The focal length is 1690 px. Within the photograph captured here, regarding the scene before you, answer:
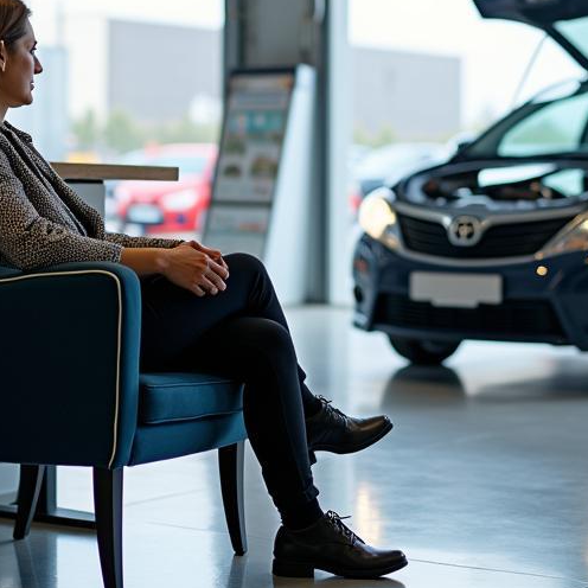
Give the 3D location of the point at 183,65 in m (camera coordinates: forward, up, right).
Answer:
(11.21, 1.52, -0.74)

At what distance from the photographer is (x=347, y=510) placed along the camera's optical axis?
4059 millimetres

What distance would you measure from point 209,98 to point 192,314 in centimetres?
802

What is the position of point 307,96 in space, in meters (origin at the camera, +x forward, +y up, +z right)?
(9.96, 1.17, 0.08)

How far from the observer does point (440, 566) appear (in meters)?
3.44

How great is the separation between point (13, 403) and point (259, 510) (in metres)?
1.05

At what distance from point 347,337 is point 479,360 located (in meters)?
1.08

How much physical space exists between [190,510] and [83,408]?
107 cm

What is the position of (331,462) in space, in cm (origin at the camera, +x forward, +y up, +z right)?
(473, -47, 10)

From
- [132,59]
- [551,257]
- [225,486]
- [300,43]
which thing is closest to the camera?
[225,486]

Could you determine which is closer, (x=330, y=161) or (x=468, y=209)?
(x=468, y=209)

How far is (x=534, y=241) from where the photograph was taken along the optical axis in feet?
19.8

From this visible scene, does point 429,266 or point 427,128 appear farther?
point 427,128

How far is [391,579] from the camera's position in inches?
131

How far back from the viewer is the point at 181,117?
11505 mm

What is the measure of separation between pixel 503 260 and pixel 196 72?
213 inches

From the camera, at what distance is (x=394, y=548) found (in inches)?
141

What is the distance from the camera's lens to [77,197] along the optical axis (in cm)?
352

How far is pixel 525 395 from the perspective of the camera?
6139mm

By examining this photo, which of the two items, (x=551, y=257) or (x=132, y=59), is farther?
(x=132, y=59)

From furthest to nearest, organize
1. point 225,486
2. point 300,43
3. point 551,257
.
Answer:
point 300,43 > point 551,257 > point 225,486

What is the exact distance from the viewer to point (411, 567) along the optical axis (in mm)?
3434

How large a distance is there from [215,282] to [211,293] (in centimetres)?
4
